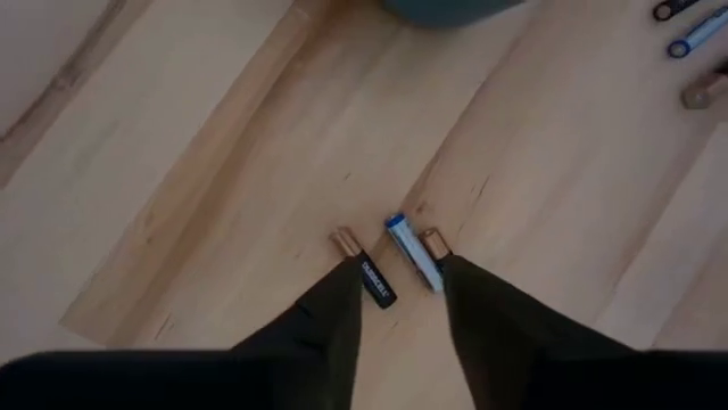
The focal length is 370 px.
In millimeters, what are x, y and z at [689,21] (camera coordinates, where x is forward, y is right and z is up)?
(209, 185, 107)

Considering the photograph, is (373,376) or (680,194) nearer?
(373,376)

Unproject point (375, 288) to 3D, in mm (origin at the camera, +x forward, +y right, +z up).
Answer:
(169, 4, -37)

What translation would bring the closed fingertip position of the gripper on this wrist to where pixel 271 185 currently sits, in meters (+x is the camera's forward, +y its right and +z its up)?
(0.052, -0.052, 0.029)

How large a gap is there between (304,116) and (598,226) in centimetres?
17.2

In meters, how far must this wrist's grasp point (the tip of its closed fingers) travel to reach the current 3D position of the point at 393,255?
0.07

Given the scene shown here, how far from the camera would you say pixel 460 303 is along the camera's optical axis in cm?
9.0

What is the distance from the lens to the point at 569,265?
0.667 ft

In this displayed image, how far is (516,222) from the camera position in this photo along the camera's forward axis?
193 millimetres

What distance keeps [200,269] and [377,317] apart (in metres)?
0.08

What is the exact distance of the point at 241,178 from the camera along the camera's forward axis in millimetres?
158

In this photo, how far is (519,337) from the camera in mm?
63

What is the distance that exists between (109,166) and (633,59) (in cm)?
26.6

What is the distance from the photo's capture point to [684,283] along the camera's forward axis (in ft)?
0.74

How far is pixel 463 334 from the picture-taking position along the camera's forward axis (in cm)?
8.8

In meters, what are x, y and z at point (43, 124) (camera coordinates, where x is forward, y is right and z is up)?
(0.140, -0.124, 0.032)

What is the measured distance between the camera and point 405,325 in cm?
18.2

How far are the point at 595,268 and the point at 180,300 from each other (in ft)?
0.71

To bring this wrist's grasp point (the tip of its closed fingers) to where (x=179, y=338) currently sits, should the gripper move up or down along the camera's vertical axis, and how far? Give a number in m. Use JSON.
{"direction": "down", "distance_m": 0.037}

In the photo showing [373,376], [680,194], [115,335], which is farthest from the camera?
[680,194]

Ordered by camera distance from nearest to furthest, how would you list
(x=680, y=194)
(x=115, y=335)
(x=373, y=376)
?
(x=115, y=335)
(x=373, y=376)
(x=680, y=194)

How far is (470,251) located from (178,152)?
0.469ft

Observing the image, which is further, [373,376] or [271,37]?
[373,376]

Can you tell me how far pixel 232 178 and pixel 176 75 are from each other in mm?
47

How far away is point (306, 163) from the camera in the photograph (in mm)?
165

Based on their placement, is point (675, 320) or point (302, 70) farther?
point (675, 320)

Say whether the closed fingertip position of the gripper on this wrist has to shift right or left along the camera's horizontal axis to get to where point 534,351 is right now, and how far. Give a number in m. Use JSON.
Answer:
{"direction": "right", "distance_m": 0.017}
